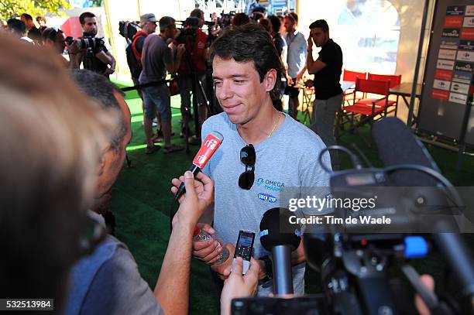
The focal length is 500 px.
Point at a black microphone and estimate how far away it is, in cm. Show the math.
Pixel: (279, 246)
Endpoints: (276, 208), (284, 293)
Apparent size = √((284 − 276)² + (293 − 208)²) = 85 px
Actual size ≈ 17.5 cm
Distance = focal length × actual size ÷ apparent size = 500 × 17.5 ÷ 85 = 102.9 cm
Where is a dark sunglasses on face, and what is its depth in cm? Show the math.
Pixel: (247, 162)
Endpoints: (245, 190), (249, 144)
Apparent size = √((249 − 245)² + (190 − 144)²) = 46 px
Actual size ≈ 11.2 cm
Distance = focal length × actual size ÷ apparent size = 500 × 11.2 ÷ 46 = 121.7 cm
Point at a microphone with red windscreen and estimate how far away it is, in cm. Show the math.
Pixel: (202, 157)
Endpoints: (175, 200), (218, 132)
Apparent size = √((218 − 175)² + (200 − 132)²) = 80 px
Actual size ≈ 18.8 cm
Distance = focal length × actual size ÷ apparent size = 500 × 18.8 ÷ 80 = 117.5 cm
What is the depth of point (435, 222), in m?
0.808
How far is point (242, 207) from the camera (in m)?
1.225
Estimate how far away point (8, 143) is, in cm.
73.4
